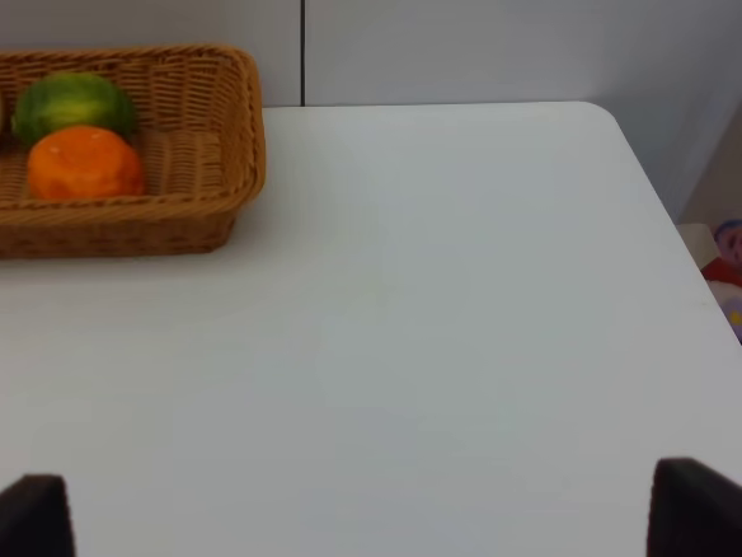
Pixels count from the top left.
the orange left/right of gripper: left
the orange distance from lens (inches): 19.8
